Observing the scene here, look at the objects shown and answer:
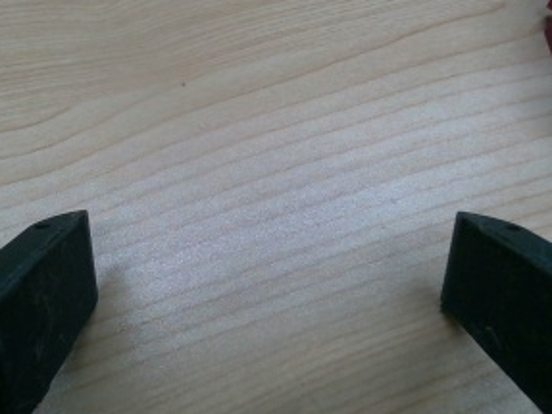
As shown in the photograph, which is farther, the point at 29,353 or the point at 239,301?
the point at 239,301

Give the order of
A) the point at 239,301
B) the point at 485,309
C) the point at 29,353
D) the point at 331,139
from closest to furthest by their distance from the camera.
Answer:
the point at 29,353, the point at 485,309, the point at 239,301, the point at 331,139

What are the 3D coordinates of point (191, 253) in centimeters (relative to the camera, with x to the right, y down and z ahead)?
(-2.2, 1.2, 10.5)

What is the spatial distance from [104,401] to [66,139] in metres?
0.073

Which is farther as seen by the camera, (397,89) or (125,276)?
(397,89)

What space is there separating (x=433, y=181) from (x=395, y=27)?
0.206ft

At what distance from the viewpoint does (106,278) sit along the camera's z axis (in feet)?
0.326

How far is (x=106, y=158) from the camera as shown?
0.115 meters

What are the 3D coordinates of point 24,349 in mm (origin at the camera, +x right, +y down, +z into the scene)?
(-37, 21, 57)

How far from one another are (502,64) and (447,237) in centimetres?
7.1

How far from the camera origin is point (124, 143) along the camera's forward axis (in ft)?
0.387

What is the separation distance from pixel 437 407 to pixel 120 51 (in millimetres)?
136

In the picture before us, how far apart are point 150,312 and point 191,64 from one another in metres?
0.081

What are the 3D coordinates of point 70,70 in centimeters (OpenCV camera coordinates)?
(-6.7, -4.4, 12.9)

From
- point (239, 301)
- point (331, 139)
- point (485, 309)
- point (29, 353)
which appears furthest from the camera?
point (331, 139)

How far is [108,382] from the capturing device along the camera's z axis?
0.291 feet

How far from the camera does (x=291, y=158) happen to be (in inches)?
4.77

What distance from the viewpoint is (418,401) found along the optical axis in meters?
0.094

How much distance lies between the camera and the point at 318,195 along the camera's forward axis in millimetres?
117

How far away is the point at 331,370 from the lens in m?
0.095

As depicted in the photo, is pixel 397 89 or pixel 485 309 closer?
pixel 485 309

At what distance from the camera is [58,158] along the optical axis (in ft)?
0.372

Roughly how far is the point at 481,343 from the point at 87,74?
0.129 meters
